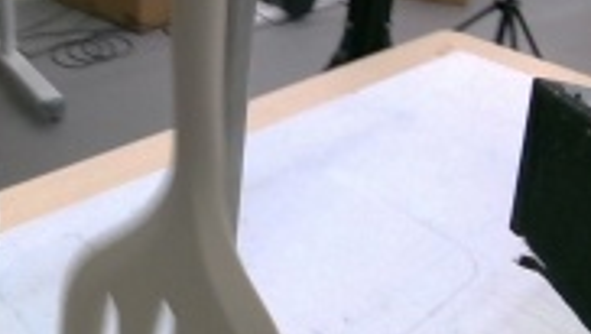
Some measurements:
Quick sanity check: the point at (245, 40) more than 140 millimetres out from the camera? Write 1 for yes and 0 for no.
1
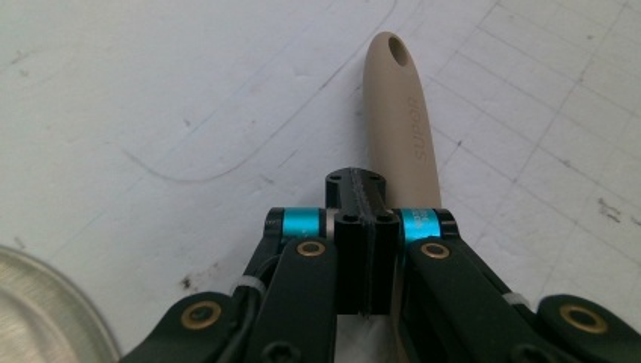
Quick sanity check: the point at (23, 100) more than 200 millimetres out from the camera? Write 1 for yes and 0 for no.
0
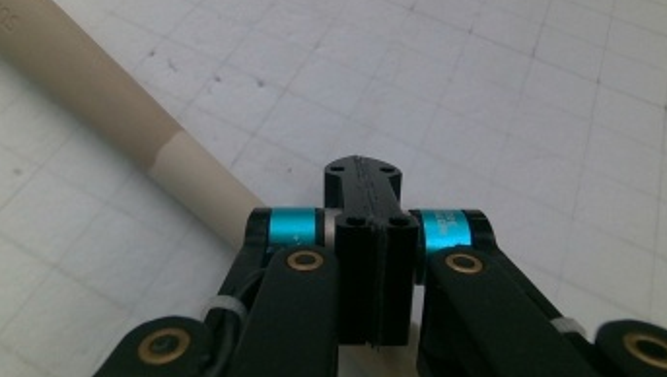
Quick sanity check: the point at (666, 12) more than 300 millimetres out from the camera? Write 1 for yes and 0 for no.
0
